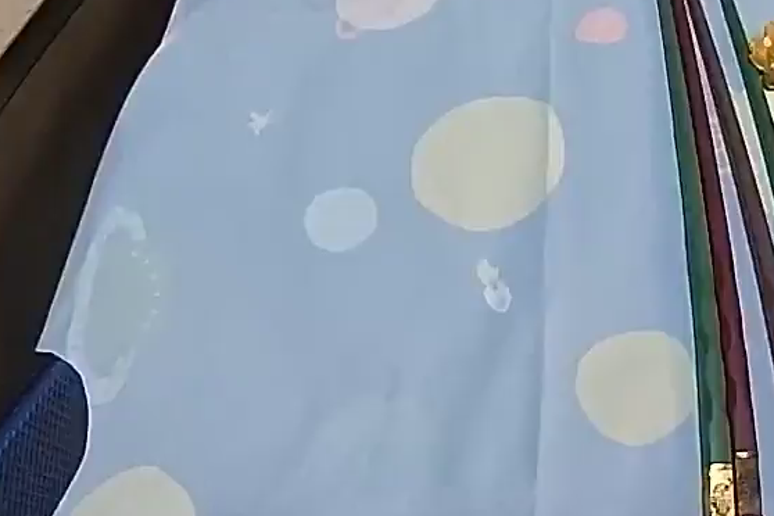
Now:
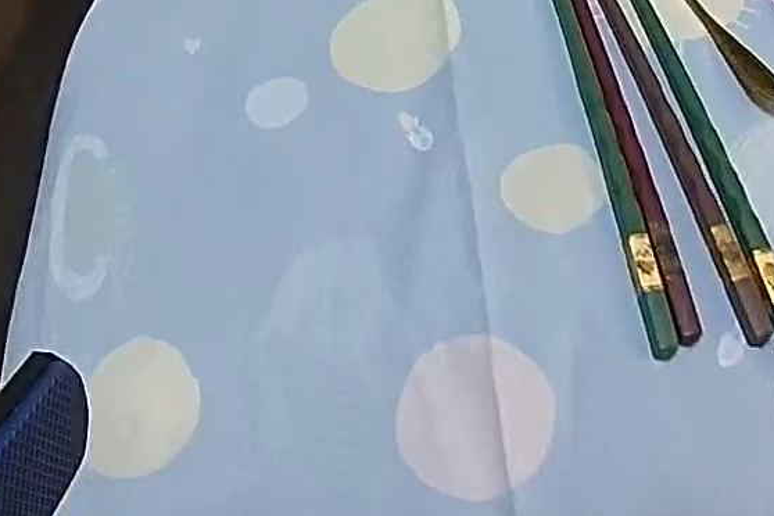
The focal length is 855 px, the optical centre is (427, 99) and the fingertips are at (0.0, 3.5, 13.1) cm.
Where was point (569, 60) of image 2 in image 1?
[681, 222]
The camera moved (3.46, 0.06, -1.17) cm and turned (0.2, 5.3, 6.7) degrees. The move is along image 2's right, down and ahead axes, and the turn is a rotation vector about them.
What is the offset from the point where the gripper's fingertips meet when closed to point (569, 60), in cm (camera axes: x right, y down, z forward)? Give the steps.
In image 1: (681, 222)
Lens distortion: too large to triangulate
Depth by eye: about 31.0 cm
Right of the camera = (x - centre x) * depth / focal length = (569 - 427) * 31.0 / 855 = 5.1 cm
Down from the camera = (y - centre y) * depth / focal length = (60 - 99) * 31.0 / 855 = -1.4 cm
From the fingertips = (right, down, depth) - fingertips = (5.1, -1.4, 31.0) - (0.0, 3.5, 13.1) = (5.1, -4.9, 17.9) cm
Would closing now pinch that exact spot? no
